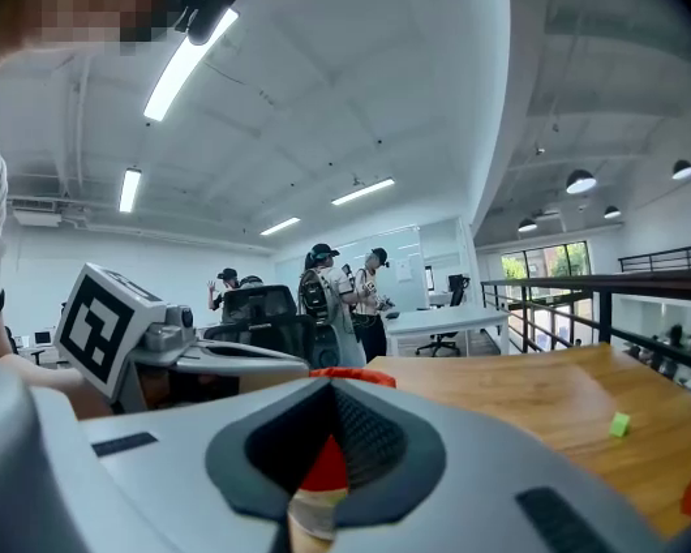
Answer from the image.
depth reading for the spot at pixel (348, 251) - 4.73 m
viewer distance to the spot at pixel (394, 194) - 4.27 m
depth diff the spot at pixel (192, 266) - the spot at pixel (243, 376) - 3.67 m
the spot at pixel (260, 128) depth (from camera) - 2.42 m
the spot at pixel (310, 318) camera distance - 0.91 m
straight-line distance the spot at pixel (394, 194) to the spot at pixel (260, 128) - 3.03 m
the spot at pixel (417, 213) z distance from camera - 4.05 m
